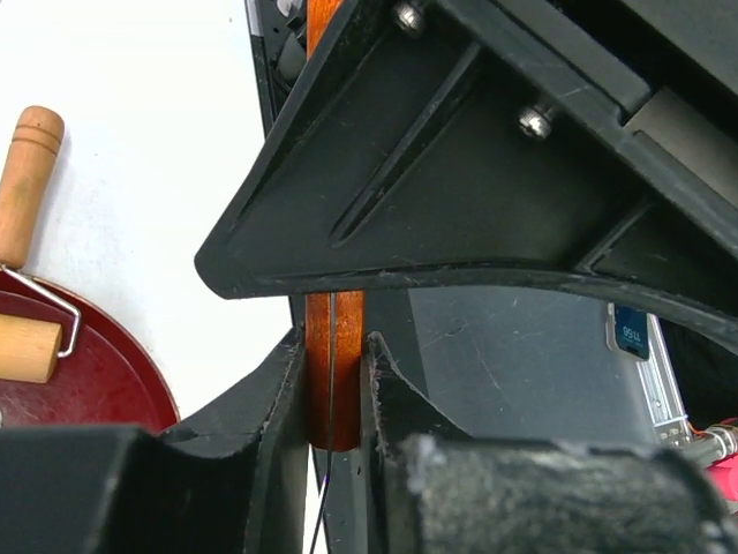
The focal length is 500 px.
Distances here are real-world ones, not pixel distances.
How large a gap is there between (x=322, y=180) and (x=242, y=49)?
18.46 inches

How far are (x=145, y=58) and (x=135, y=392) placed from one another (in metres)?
0.30

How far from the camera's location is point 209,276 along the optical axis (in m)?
0.12

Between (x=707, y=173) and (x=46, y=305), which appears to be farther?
(x=46, y=305)

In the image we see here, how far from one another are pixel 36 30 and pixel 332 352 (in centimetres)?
44.7

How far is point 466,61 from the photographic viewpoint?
0.08 metres

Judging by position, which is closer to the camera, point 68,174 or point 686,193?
point 686,193

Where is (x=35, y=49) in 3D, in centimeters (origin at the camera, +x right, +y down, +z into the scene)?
(-27.4, -18.7, 39.8)

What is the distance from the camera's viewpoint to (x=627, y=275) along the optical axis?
8.8 centimetres

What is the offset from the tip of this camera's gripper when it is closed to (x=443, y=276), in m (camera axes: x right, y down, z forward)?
(0.024, -0.019, -0.052)

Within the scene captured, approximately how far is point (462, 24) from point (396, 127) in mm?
22

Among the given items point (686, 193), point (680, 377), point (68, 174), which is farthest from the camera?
point (680, 377)

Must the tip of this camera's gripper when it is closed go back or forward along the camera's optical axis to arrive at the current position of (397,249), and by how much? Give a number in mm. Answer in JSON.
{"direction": "back", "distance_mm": 47}

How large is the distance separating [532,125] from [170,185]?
0.40 meters

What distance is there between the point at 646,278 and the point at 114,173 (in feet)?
1.38

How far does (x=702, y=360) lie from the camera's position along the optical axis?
2.709 ft

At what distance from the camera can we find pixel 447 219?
98 millimetres

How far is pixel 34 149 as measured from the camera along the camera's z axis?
33.6 centimetres

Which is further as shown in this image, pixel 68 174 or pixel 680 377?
pixel 680 377

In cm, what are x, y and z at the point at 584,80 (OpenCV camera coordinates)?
(3.2, -3.0, 7.6)

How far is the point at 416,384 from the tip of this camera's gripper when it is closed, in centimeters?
37.1

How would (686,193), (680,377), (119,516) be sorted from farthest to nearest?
(680,377) > (686,193) > (119,516)

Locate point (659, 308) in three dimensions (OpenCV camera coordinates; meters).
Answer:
(0.048, 0.005, 0.083)

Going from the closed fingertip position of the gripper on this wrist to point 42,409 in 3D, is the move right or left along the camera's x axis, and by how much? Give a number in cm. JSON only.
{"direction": "left", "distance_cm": 21.7}

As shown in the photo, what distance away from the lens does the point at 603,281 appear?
8.6 centimetres

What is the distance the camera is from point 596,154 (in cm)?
8.3

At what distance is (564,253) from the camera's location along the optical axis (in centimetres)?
9.3
